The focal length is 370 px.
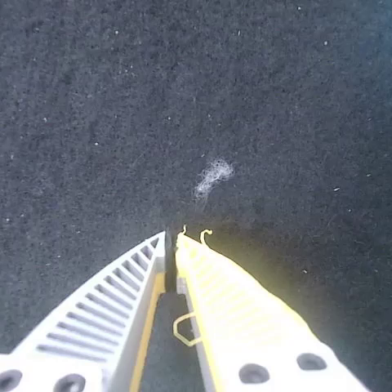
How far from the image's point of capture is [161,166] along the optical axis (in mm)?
155

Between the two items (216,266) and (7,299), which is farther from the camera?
(7,299)

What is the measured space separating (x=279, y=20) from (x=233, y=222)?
90 mm

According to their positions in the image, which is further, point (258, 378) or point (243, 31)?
point (243, 31)

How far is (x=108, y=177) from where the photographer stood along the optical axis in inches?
6.10

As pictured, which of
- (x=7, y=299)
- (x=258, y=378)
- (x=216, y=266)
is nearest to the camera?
(x=258, y=378)

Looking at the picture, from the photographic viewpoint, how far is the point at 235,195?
0.500 ft

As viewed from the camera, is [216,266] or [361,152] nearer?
[216,266]

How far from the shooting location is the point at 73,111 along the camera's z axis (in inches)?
6.24

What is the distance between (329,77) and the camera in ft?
0.515

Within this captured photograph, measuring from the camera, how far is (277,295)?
0.485 ft

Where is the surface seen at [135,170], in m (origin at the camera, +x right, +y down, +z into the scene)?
(-0.025, -0.011, 0.155)

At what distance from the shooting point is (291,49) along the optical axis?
15.9 centimetres

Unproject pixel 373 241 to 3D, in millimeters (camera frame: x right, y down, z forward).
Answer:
(72, 19, 149)

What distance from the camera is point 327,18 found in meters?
0.159

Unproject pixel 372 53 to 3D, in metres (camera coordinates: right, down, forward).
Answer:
(0.076, -0.061, 0.157)

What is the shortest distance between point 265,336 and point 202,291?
0.024 meters

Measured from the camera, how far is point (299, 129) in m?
0.155

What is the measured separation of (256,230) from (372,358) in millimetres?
66

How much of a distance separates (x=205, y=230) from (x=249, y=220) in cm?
1.8

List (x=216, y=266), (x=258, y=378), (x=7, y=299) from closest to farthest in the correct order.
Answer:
1. (x=258, y=378)
2. (x=216, y=266)
3. (x=7, y=299)

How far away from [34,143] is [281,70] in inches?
4.29

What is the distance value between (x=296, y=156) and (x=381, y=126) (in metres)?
0.038
